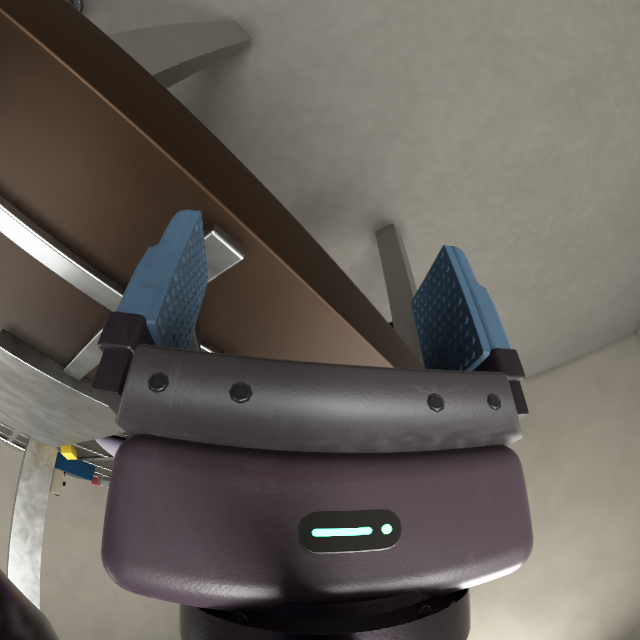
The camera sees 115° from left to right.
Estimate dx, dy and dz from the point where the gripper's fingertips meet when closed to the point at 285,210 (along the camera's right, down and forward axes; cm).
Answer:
(-2.2, -4.6, 6.7)

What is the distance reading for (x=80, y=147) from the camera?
10.5 centimetres

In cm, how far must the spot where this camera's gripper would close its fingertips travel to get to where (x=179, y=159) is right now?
8.0

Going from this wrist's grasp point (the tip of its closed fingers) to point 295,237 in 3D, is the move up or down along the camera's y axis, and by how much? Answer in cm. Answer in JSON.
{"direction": "up", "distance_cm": 2.7}

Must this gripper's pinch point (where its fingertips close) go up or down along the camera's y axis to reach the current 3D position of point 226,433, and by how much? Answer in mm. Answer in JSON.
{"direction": "down", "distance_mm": 46}

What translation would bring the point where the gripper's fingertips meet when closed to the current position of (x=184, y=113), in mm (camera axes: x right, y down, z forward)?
(-72, -86, 6)

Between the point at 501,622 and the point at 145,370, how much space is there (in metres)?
2.894

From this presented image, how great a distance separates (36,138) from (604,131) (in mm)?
1481

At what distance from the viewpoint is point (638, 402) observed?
153.2 cm

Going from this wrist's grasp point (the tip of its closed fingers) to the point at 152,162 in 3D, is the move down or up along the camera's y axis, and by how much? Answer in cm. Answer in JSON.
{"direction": "up", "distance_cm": 4.7}

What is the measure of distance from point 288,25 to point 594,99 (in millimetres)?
1037

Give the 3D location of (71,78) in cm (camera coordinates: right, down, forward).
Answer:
(-10.5, -10.2, 7.8)

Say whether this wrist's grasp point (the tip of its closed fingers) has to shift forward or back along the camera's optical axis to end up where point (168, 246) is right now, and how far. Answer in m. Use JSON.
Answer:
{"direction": "back", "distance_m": 0.037}

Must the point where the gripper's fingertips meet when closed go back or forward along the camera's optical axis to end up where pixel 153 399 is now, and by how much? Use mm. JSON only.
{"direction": "back", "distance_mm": 72}

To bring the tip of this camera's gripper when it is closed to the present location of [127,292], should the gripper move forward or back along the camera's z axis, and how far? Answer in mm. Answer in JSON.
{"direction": "back", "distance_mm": 50}

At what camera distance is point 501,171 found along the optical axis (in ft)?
3.045

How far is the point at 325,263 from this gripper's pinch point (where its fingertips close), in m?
0.091

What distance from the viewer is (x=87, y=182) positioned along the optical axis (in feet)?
0.396

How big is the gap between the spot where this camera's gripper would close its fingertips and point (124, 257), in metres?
0.122

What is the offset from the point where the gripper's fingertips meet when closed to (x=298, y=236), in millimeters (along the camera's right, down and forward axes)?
(-14, -28, 69)
